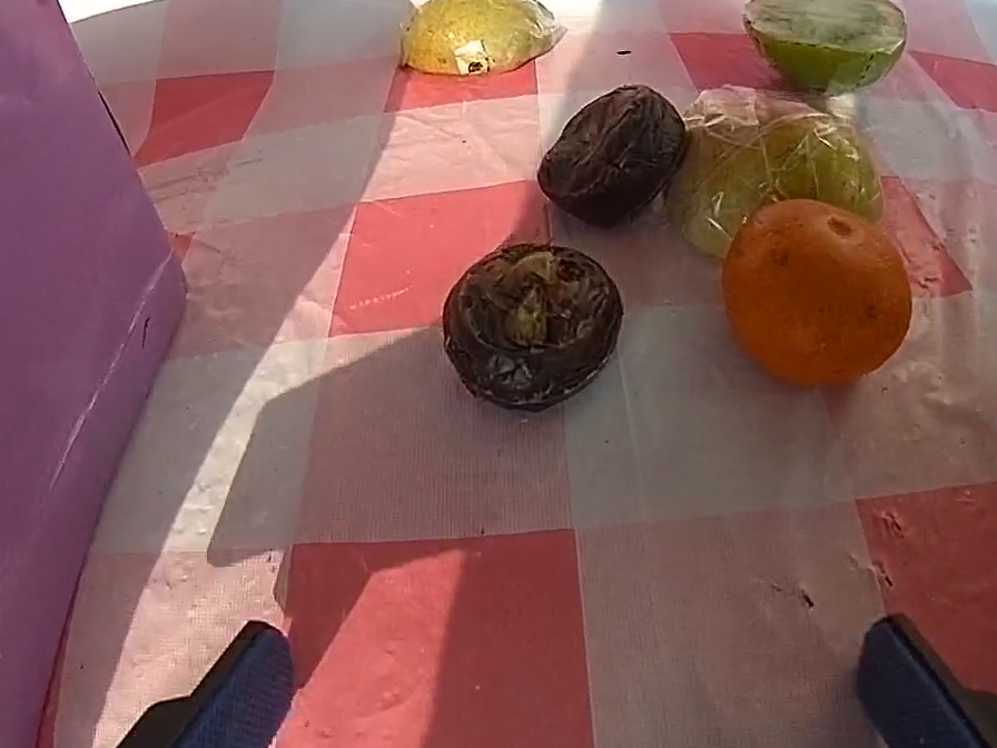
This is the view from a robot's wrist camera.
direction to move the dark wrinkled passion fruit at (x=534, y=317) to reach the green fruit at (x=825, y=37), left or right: right
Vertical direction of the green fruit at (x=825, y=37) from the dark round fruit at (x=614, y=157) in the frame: up
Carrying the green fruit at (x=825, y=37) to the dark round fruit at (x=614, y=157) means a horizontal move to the left in the frame.
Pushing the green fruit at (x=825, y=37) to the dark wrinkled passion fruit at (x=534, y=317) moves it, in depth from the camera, closer
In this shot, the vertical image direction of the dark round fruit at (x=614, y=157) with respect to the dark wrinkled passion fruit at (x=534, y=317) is up.
